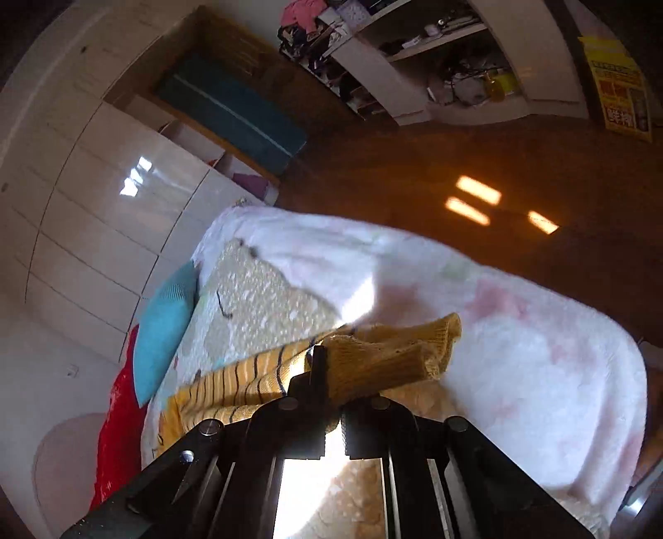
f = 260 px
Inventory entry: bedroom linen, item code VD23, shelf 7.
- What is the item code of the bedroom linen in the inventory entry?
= The item code is VD23.
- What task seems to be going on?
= Handling or folding a knitted garment.
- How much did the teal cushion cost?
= Can't tell from the photo.
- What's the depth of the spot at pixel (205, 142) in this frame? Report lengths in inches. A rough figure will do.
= 83
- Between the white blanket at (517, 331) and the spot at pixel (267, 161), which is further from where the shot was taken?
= spot at pixel (267, 161)
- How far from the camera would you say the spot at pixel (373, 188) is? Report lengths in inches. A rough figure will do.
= 50
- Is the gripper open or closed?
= Closed, gripping some fabric.
